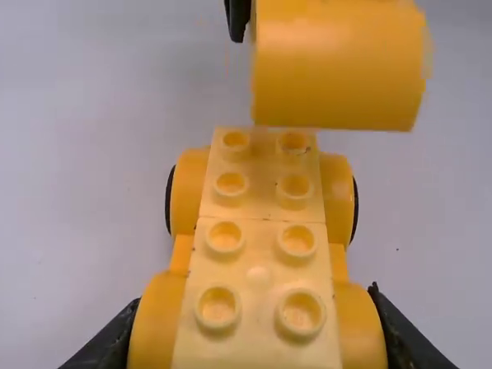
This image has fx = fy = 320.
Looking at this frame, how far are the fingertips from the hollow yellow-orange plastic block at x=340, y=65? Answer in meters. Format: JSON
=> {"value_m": 0.072}
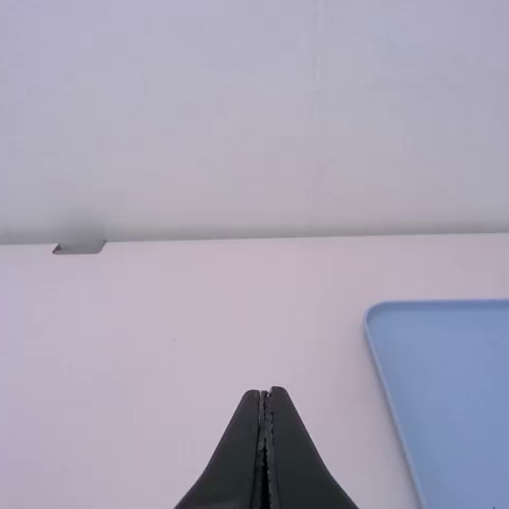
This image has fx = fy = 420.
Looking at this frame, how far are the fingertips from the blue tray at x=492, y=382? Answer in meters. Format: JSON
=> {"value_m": 0.328}
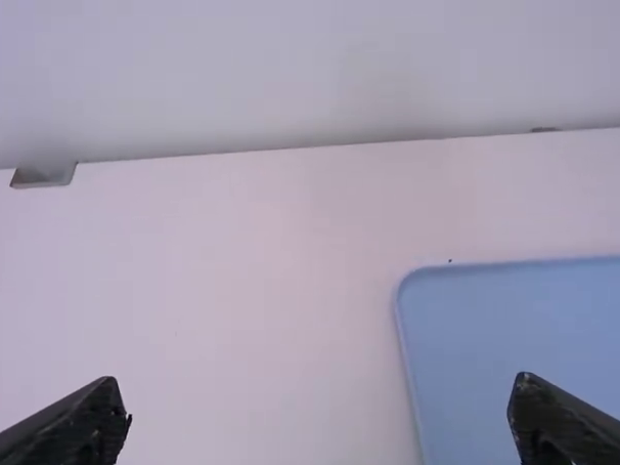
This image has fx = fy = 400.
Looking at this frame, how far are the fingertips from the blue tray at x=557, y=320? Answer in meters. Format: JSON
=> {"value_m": 0.314}
